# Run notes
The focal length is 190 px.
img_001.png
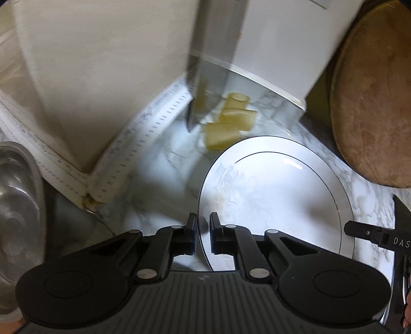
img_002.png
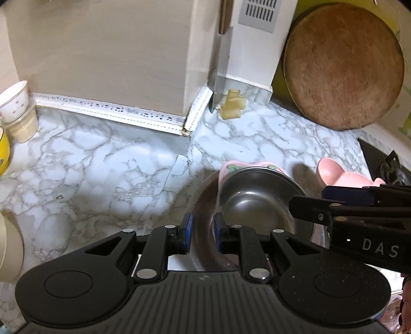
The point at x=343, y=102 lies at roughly 0.403 metres from the camera.
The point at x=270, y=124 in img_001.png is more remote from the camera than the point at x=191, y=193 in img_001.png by 0.080 metres.
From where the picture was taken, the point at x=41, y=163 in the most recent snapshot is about 0.288 metres away.
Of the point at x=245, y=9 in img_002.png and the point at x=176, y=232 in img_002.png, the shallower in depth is the point at x=176, y=232 in img_002.png.
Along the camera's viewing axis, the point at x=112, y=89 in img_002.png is 0.276 metres out.
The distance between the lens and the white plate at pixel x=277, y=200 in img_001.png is 0.211 metres.
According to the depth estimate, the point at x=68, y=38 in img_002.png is 0.201 metres from the camera.
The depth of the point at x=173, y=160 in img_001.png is 0.222 metres.
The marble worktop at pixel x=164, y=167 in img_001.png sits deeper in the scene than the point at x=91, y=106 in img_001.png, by 0.124 metres.
